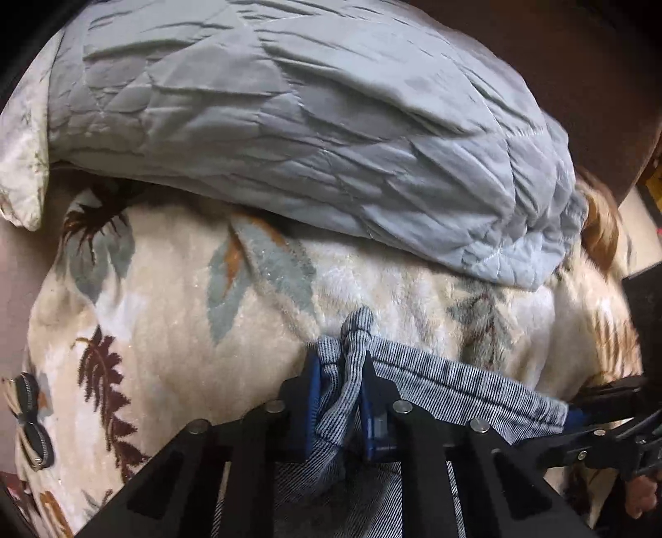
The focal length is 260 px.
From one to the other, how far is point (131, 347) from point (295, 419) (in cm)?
14.0

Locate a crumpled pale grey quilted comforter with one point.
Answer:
(315, 124)

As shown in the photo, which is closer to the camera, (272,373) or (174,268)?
(272,373)

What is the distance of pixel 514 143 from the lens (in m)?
0.118

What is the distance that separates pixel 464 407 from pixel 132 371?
8.01 inches

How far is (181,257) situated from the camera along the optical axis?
151 millimetres

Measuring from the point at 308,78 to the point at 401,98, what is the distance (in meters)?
0.050

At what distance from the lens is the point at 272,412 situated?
0.074 m

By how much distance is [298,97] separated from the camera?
105mm

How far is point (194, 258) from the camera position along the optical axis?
0.151 metres

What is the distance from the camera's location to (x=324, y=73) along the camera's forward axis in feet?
0.304

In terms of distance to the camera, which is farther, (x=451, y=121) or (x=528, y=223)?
(x=528, y=223)

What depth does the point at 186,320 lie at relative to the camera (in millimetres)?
139

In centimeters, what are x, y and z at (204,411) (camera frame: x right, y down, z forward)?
(-7.5, 7.0, 12.1)

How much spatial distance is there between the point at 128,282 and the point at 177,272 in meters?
0.051

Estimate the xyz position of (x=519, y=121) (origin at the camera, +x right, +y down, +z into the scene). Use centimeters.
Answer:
(12.7, -11.7, 10.9)

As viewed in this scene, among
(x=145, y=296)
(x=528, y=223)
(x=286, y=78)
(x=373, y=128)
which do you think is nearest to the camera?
(x=286, y=78)

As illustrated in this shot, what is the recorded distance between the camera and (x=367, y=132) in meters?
0.121
